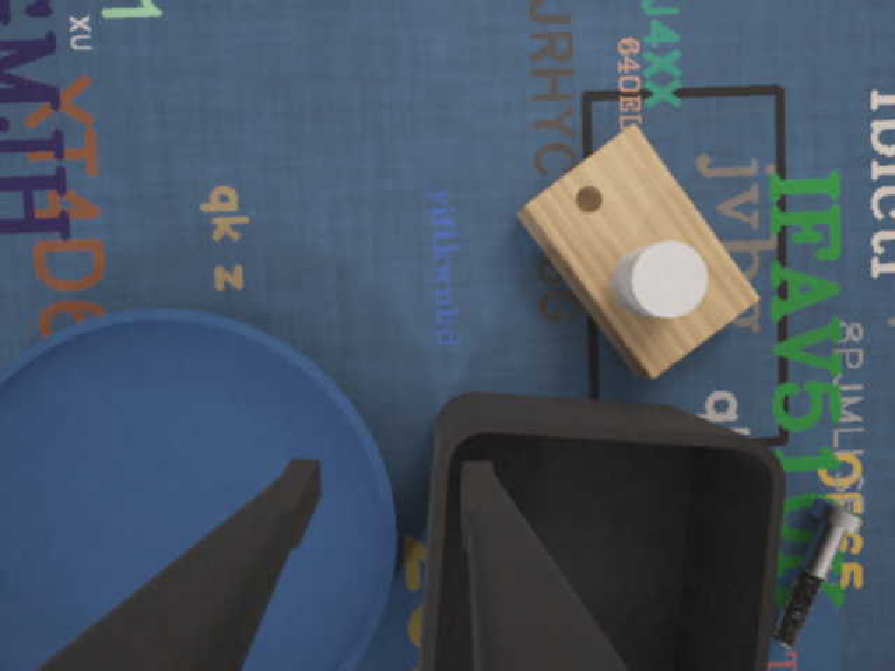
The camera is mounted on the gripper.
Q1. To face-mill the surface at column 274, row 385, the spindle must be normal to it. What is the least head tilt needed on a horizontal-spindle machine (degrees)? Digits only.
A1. 62

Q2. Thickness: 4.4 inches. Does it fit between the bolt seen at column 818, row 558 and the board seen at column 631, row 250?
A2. No.

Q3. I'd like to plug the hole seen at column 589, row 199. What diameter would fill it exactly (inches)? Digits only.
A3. 0.3

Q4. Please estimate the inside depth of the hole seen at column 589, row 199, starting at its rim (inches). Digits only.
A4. 0.2

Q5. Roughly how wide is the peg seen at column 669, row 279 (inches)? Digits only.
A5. 0.8

